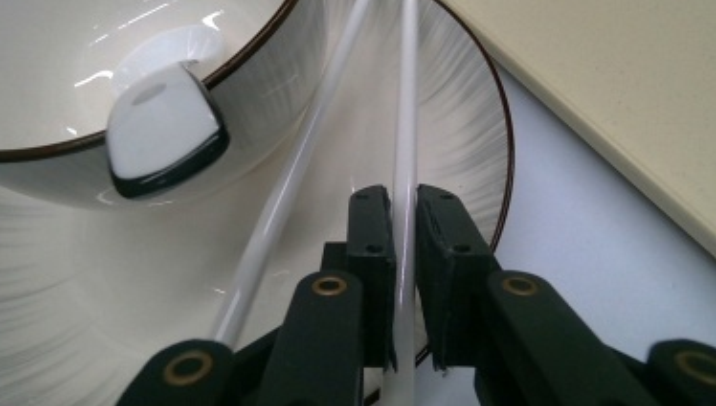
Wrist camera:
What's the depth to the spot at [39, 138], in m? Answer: About 0.122 m.
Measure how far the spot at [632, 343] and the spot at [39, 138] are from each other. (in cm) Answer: About 18.2 cm.
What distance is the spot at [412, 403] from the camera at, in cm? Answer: About 7.8 cm.
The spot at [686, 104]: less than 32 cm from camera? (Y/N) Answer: Y.
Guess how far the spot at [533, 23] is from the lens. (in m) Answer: About 0.171 m.
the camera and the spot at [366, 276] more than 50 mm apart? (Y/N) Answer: Y.
